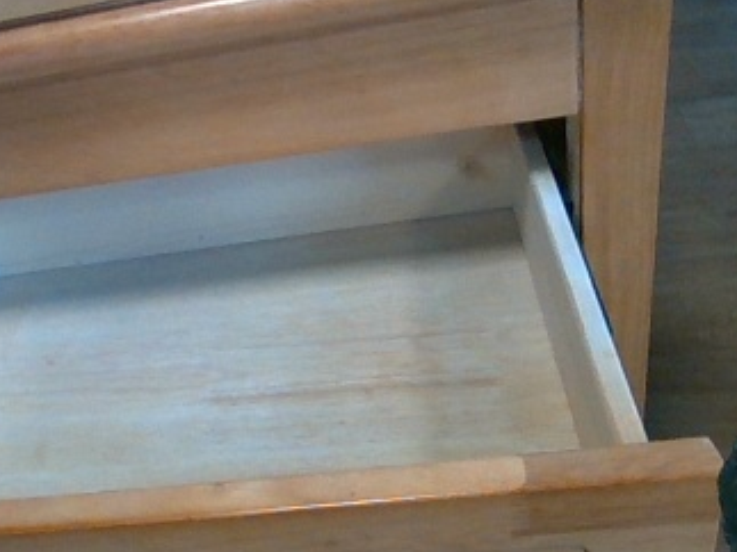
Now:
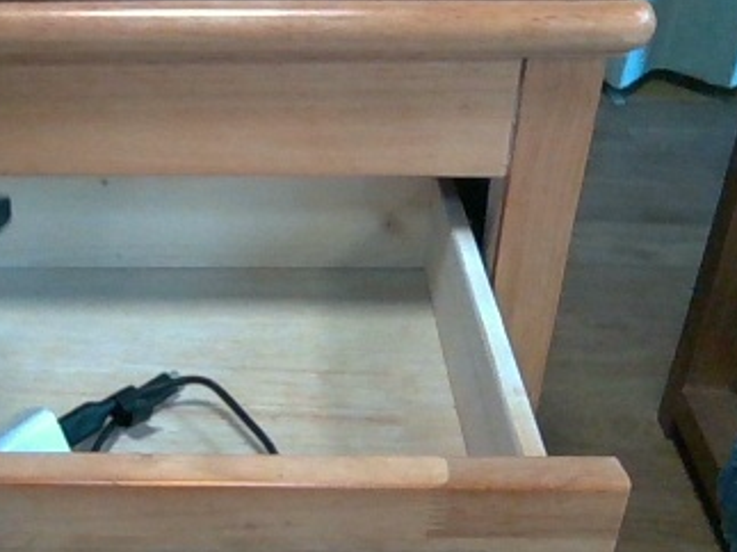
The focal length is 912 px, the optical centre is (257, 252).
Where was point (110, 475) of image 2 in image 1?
[184, 510]
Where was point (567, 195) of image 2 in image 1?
[649, 123]
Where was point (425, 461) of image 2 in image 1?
[501, 462]
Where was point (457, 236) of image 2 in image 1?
[536, 181]
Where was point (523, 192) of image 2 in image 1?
[600, 127]
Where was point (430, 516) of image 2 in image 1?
[512, 518]
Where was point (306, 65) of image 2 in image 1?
[346, 35]
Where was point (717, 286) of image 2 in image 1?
out of view
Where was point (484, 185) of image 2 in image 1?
[561, 122]
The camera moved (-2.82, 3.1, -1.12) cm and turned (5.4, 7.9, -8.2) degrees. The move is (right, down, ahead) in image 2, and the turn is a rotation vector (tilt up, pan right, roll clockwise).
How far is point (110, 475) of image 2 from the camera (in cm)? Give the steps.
In image 1: (184, 510)
Lens distortion: small
With the camera's turn undone = (184, 510) rotated by (-5.4, -7.9, 8.2) degrees = (6, 590)
Shift in y = 590 − 475 = 115 px
Pixels from centre = 590 − 252 = 338 px
Depth = (focal length × move down − pixels from centre × move ahead) ÷ shift = (912 × 3.1 − 338 × (-1.12)) ÷ 115 = (2827.2 − (-378.56)) ÷ 115 = 3205.76 ÷ 115 = 27.9 cm
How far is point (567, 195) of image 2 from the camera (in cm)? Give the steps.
In image 1: (649, 123)
Lens distortion: small
With the camera's turn undone = (649, 123) rotated by (-5.4, -7.9, 8.2) degrees = (513, 259)
Shift in y = 259 − 195 = 64 px
Pixels from centre = 259 − 252 = 7 px
Depth = (focal length × move down − pixels from centre × move ahead) ÷ shift = (912 × 3.1 − 7 × (-1.12)) ÷ 64 = (2827.2 − (-7.84)) ÷ 64 = 2835.04 ÷ 64 = 44.3 cm
